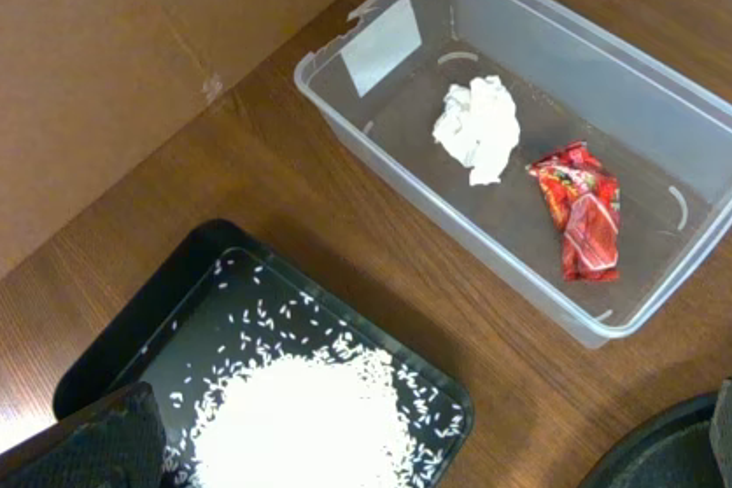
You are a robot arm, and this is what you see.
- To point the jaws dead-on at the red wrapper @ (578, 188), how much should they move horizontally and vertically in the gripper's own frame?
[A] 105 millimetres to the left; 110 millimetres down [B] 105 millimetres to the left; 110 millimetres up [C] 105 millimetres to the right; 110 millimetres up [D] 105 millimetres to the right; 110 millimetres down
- D
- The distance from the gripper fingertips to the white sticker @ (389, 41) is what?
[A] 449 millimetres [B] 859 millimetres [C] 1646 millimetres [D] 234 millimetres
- A
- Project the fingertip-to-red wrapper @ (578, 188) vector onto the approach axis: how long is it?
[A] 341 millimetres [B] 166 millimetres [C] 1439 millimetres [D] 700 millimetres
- A
